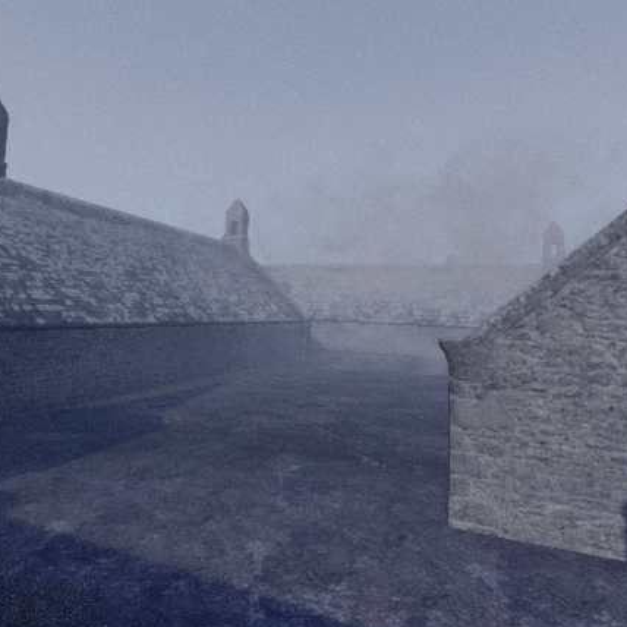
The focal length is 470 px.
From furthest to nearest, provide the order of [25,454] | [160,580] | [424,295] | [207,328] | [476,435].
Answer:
[424,295] > [207,328] > [25,454] > [476,435] > [160,580]

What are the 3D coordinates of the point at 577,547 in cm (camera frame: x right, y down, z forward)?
(422, 373, 848)

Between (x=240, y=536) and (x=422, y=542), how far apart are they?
299 cm

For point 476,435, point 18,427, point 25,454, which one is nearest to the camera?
point 476,435

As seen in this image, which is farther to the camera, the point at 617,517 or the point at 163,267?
the point at 163,267

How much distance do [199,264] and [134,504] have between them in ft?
73.8

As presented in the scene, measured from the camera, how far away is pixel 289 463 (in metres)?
11.8

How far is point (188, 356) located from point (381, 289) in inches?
1180

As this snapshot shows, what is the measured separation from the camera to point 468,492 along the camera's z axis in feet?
29.2

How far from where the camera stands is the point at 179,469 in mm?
10829

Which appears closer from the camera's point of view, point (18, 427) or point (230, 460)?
point (230, 460)

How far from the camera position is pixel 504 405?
872 centimetres

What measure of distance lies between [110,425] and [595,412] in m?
12.3

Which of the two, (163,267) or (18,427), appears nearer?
(18,427)

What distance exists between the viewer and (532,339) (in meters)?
8.59

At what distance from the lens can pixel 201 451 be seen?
12209 mm

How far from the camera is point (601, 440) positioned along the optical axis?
8357 mm

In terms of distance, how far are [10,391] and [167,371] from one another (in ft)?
26.1

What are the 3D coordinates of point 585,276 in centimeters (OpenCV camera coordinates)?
(453, -68, 837)

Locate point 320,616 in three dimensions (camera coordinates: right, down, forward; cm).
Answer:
(3, 368, 619)

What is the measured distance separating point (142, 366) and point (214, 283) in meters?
10.4

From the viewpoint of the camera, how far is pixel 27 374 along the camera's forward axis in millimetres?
14414

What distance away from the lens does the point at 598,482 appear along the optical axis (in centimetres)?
838
